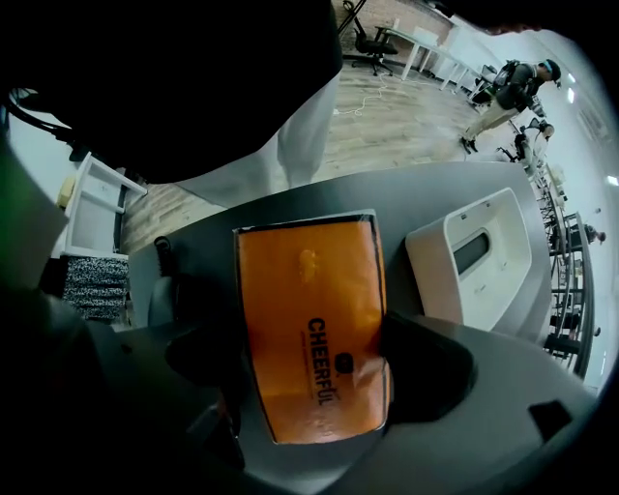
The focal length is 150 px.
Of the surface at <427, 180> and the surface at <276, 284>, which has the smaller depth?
The surface at <276, 284>
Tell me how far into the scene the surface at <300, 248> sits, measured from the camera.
8.1 cm
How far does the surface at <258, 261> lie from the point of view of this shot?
8.0 cm
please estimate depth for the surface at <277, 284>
7.9 cm
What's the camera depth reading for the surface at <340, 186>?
16.6 cm
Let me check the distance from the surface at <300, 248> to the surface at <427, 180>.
23.3 cm
